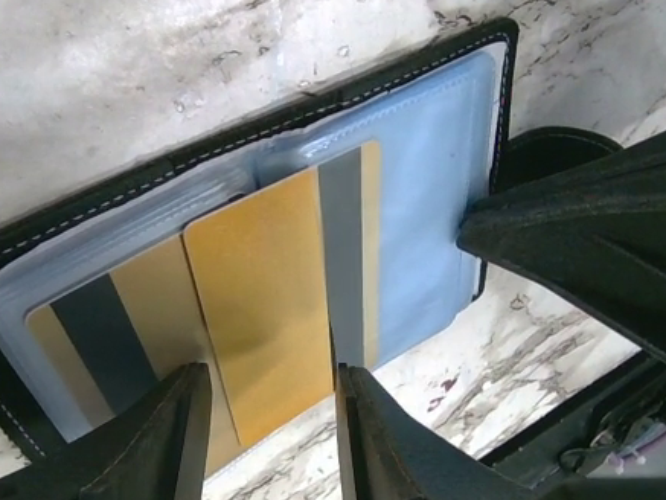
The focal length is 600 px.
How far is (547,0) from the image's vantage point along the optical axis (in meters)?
0.173

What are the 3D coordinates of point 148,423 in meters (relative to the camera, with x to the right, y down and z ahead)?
(-0.031, 0.029, 0.098)

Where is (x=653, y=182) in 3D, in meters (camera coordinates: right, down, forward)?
(0.080, -0.017, 0.154)

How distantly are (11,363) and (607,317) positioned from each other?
6.23 inches

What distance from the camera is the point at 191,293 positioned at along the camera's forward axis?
0.134 metres

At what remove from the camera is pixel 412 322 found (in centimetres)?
20.3

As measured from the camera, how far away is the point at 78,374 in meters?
0.125

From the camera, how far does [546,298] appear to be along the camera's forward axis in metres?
0.275

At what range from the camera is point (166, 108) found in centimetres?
12.3

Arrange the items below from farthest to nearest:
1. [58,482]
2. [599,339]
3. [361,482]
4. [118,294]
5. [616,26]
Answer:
[599,339] > [616,26] > [118,294] > [361,482] > [58,482]

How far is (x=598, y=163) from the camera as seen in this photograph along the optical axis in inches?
6.65

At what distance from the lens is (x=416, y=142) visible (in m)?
0.159

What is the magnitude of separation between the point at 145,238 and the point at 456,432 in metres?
0.226

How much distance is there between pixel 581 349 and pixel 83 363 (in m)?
0.289

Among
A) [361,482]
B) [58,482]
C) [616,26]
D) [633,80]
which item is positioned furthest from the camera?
[633,80]

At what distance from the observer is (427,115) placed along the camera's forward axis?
0.513ft

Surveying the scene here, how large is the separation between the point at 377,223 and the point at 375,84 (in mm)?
37

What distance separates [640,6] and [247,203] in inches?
5.88

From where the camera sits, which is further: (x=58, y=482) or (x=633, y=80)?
(x=633, y=80)

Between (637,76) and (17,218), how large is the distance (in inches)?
8.13

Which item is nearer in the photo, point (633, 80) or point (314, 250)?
point (314, 250)

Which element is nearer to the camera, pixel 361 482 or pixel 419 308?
pixel 361 482

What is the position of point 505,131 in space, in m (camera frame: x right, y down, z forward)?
(0.051, -0.035, 0.185)
